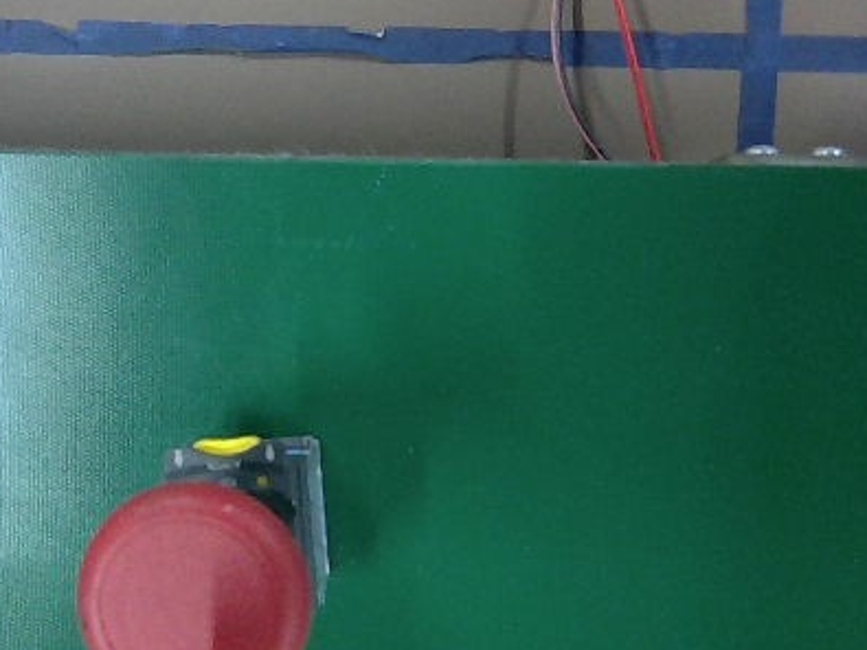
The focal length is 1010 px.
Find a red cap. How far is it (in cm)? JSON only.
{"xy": [192, 580], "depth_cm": 16.5}
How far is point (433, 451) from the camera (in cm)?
22.7
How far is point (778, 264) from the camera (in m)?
0.22
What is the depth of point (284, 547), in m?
0.17
